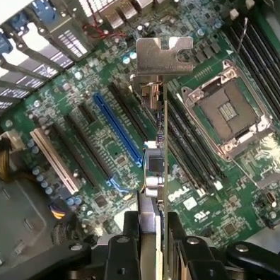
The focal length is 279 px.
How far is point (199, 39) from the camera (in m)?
0.313
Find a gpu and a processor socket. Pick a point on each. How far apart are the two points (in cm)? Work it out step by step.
Gpu: pixel (163, 175), depth: about 14.3 cm
Processor socket: pixel (232, 111), depth: about 31.8 cm
Offset across the image: about 11.1 cm
Depth offset = 31.8 - 14.3 = 17.5 cm
Total distance = sqrt(offset across the image^2 + depth offset^2) = sqrt(11.1^2 + 17.5^2) = 20.7 cm
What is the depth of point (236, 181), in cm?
32.4
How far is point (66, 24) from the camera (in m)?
0.214
